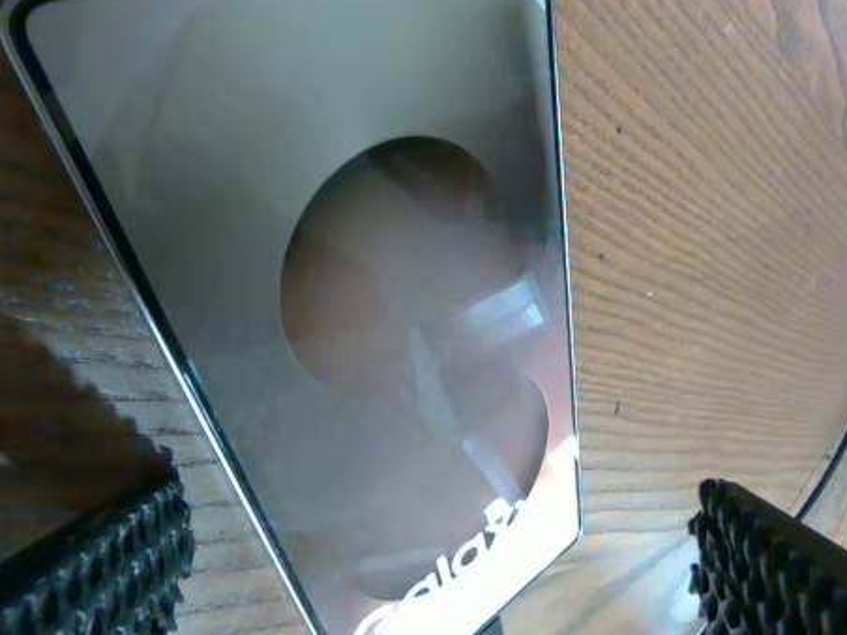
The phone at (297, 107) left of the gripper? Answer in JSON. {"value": true}
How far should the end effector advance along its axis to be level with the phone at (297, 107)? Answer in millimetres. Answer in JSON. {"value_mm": 13}
